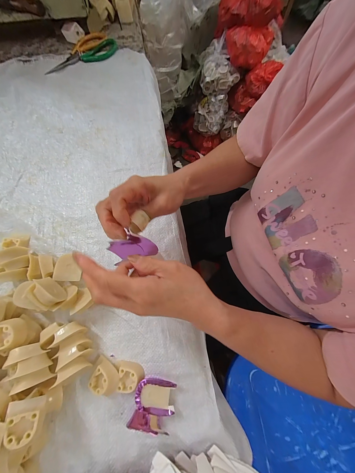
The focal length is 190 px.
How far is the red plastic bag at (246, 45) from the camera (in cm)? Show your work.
Edge pixels: (225, 39), (273, 39)
Actual size ≈ 23.8 cm
Size in the image = 273 - 225 = 48 px
Depth = focal length × actual size / size in the image = 190 × 23.8 / 48 = 94.2 cm
